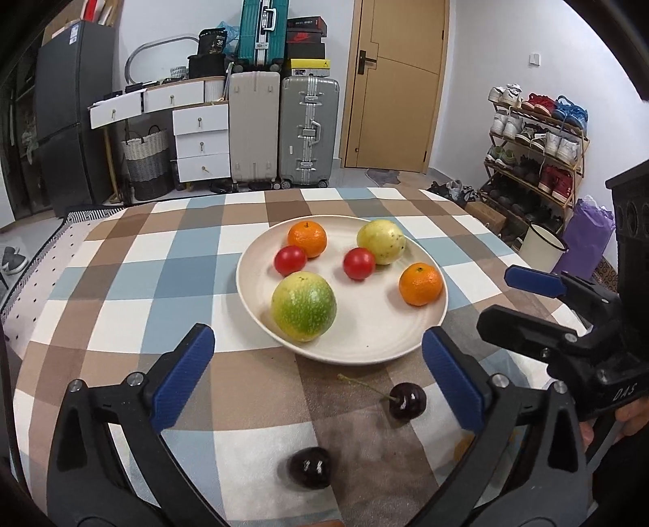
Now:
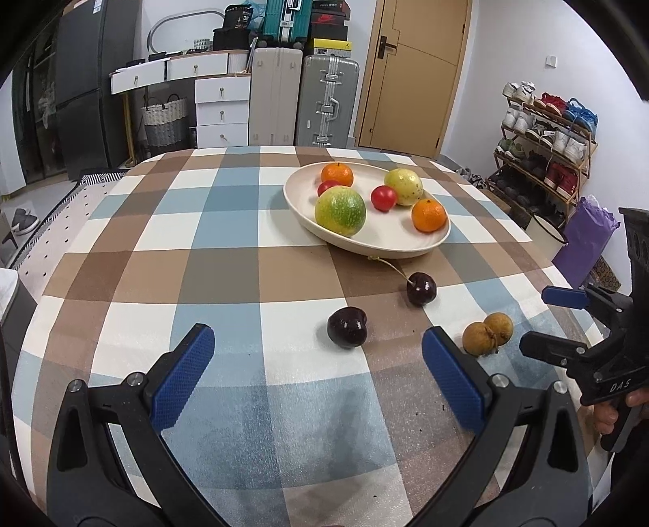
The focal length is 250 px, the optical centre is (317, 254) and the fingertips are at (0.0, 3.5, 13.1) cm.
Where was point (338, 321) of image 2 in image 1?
[299, 461]
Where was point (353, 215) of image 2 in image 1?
[316, 319]
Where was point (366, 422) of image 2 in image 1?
out of view
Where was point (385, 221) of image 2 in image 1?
[364, 296]
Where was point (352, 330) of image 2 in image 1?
[313, 477]
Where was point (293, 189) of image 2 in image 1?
[250, 267]
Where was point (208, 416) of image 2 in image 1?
out of view
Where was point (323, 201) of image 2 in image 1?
[277, 300]
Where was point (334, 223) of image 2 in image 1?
[292, 330]
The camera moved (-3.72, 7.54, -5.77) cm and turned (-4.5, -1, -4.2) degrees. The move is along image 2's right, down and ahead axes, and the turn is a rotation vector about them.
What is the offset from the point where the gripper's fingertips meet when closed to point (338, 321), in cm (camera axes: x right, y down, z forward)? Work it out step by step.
Match in image 1: (299, 461)
Lens distortion: too large to triangulate
Depth by eye ≈ 18.2 cm
Right of the camera = (x - centre x) * depth / focal length = (338 - 317) * 18.2 / 250 = 1.5 cm
Down from the camera = (y - centre y) * depth / focal length = (321 - 254) * 18.2 / 250 = 4.9 cm
From the fingertips = (right, down, depth) - fingertips = (1.5, 4.9, 18.2) - (0.0, 3.5, 13.1) = (1.5, 1.4, 5.1) cm
Would the fingertips close on that exact spot? no
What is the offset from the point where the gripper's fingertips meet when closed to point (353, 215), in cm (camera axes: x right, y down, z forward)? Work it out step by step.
Match in image 1: (316, 319)
Lens distortion: small
Corrected for the turn = (316, 319) rotated by (4.5, 1, 4.2) degrees = (316, 298)
Parallax in y = 298 - 215 = 83 px
Pixels from centre = 298 - 254 = 44 px
Depth = (focal length * move down - pixels from centre * move ahead) / parallax = (250 * 7.54 - 44 * (-5.77)) / 83 = (1885 - (-253.88)) / 83 = 2138.88 / 83 = 25.8 cm
Right of the camera = (x - centre x) * depth / focal length = (353 - 317) * 25.8 / 250 = 3.7 cm
Down from the camera = (y - centre y) * depth / focal length = (215 - 254) * 25.8 / 250 = -4.0 cm
From the fingertips = (right, down, depth) - fingertips = (3.7, -4.0, 25.8) - (0.0, 3.5, 13.1) = (3.7, -7.5, 12.7) cm
Would the fingertips close on that exact spot? no
